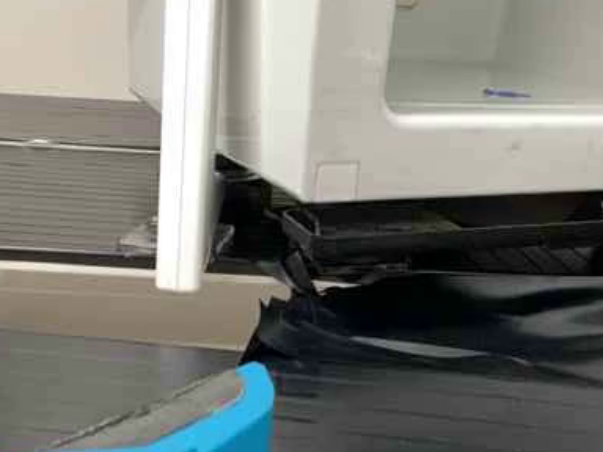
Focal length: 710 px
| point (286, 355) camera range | 277 mm |
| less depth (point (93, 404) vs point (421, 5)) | point (93, 404) |
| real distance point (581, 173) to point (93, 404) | 234 mm |
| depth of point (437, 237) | 314 mm |
